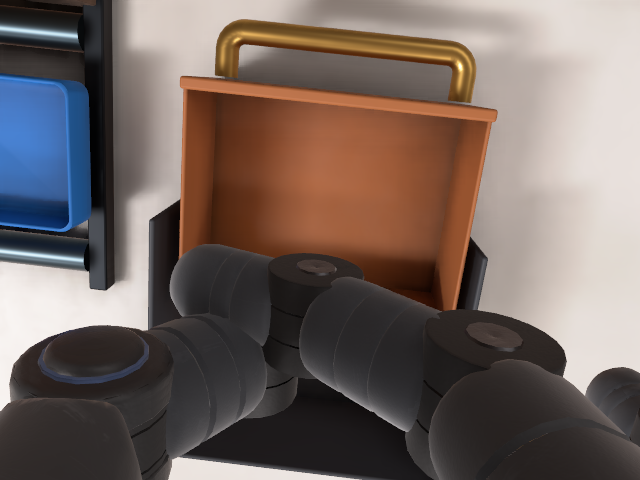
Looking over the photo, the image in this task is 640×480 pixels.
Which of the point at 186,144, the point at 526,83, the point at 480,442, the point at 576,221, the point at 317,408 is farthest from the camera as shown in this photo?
the point at 317,408

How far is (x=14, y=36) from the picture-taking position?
395mm

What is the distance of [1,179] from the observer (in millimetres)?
421

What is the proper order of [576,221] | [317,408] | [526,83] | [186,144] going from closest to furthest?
[186,144] < [526,83] < [576,221] < [317,408]

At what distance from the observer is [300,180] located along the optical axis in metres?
0.429

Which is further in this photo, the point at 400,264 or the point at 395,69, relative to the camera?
the point at 400,264

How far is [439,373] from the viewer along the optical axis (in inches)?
3.31

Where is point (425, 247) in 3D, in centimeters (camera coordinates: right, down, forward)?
(8.8, 0.6, 44.0)

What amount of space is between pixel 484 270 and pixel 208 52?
0.877ft

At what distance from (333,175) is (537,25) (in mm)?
191

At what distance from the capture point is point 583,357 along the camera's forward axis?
472mm

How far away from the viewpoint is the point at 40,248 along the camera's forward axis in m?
0.441

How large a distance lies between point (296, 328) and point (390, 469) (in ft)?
1.143

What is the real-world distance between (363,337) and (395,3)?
364mm

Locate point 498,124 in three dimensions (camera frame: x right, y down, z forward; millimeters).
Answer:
(142, -92, 419)

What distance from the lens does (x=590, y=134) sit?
41.8 cm

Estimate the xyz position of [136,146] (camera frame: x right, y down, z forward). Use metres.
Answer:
(-0.153, -0.078, 0.440)

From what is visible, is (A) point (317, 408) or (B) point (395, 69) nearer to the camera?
(B) point (395, 69)

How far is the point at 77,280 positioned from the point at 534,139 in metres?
0.412

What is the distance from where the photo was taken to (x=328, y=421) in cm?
46.2

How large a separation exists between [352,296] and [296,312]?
0.013 meters

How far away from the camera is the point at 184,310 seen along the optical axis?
0.121m

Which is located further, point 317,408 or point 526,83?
point 317,408
